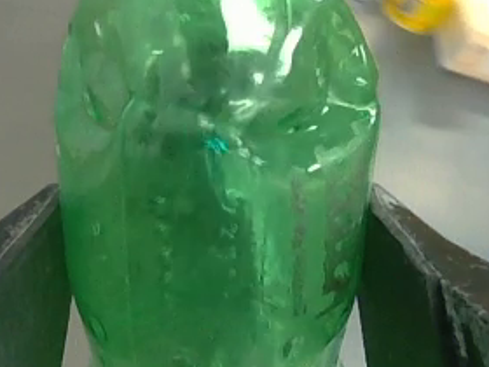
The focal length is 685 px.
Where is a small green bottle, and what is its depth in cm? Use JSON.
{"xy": [217, 199], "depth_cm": 10.9}
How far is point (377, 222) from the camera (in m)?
0.121
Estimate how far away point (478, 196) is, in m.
0.692
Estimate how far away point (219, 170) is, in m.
0.107
